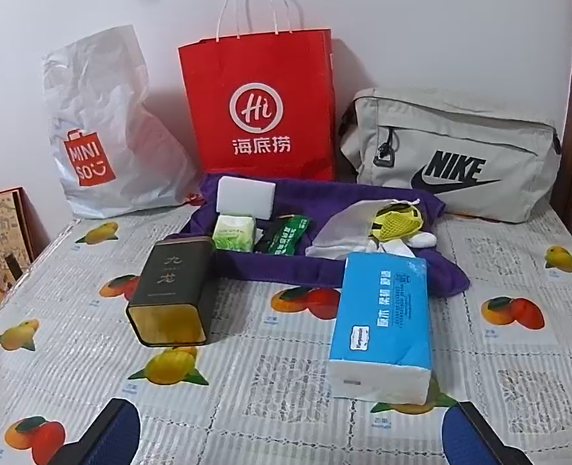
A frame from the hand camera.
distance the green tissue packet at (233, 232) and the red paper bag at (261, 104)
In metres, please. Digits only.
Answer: 0.22
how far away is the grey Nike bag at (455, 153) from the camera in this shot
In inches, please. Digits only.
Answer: 22
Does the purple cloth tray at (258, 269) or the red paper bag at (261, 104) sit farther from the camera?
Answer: red paper bag
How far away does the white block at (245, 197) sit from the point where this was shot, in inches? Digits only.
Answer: 23
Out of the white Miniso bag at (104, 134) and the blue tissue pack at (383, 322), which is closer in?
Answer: blue tissue pack
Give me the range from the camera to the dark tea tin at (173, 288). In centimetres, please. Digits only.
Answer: 40
